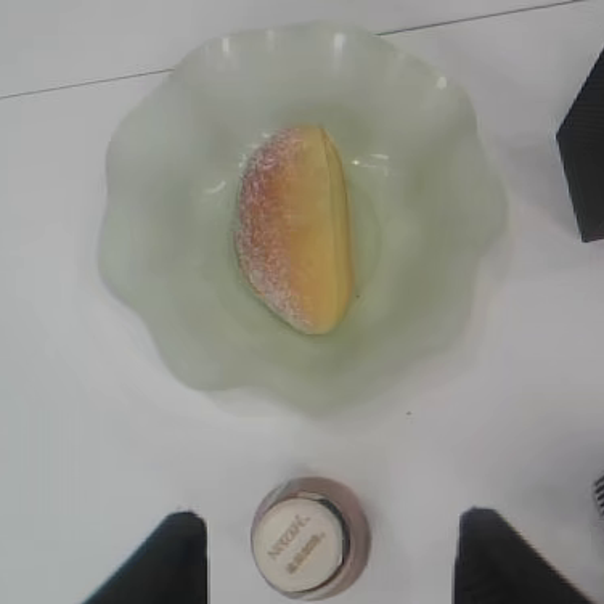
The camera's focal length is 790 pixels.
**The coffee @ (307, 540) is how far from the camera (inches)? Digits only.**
11.0

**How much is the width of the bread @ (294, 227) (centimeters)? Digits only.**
6.3

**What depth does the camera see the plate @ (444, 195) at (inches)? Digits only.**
17.6

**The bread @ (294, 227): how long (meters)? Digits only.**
0.113

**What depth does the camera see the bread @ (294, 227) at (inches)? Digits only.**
16.2

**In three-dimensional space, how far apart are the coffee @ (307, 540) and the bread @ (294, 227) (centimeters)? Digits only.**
18.8

